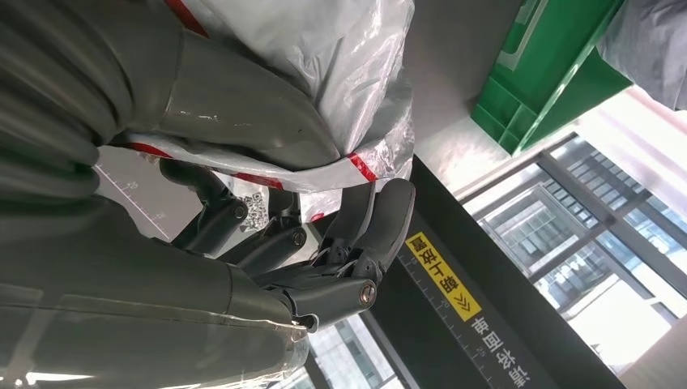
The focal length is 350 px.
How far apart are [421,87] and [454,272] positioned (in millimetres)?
204

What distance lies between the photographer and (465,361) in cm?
28.5

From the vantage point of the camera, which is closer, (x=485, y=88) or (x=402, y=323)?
(x=402, y=323)

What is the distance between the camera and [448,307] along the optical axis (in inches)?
12.09

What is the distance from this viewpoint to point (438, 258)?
1.081 ft

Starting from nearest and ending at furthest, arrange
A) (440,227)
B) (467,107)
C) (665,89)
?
(665,89)
(440,227)
(467,107)

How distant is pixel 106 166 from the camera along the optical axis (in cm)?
22.6

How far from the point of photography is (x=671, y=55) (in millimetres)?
223

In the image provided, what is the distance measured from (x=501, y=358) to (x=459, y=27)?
312 mm

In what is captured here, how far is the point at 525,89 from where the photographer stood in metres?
0.412

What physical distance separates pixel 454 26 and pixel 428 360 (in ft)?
1.022

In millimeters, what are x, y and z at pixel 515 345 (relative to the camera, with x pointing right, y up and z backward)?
(145, -123, -291)

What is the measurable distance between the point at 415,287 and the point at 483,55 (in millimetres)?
283

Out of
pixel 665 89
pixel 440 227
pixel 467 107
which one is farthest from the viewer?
pixel 467 107

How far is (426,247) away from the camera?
33.5 cm

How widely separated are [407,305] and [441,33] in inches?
10.29

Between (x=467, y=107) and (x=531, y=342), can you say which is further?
(x=467, y=107)

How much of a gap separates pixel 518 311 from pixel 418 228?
0.372 feet

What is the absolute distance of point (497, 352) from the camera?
28.8 cm

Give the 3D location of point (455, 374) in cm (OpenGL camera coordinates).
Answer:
(9.2, -14.2, -28.1)

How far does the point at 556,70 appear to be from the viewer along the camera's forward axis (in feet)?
1.217

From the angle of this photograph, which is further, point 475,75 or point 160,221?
point 475,75

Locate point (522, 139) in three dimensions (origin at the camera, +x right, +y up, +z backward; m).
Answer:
(0.229, 0.076, -0.444)
